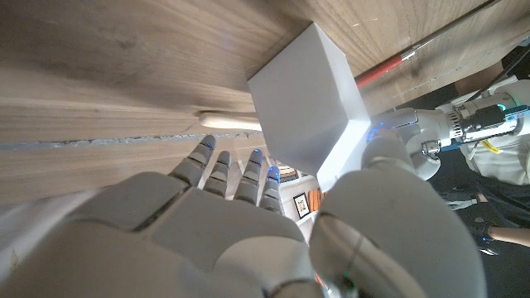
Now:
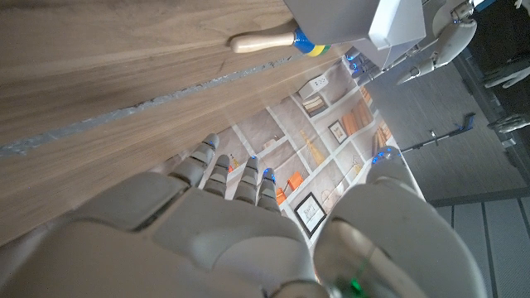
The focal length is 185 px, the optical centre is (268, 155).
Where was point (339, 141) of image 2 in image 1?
[301, 215]
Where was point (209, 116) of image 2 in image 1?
[168, 159]
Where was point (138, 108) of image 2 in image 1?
[68, 144]
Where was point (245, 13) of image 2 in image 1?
[219, 98]
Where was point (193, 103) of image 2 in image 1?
[148, 148]
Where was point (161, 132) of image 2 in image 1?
[100, 165]
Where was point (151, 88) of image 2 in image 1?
[92, 132]
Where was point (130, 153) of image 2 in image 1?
[49, 177]
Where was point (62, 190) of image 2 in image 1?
out of view
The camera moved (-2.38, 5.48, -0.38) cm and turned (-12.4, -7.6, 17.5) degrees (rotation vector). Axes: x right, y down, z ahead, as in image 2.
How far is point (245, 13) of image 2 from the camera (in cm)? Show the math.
Same point in image 1: (219, 98)
Lens distortion: small, but non-square pixels can throw off triangulation
Depth ≈ 19.7 cm
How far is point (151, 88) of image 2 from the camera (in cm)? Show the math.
Same point in image 1: (92, 132)
Lens distortion: small, but non-square pixels can throw off triangulation
Depth ≈ 20.4 cm
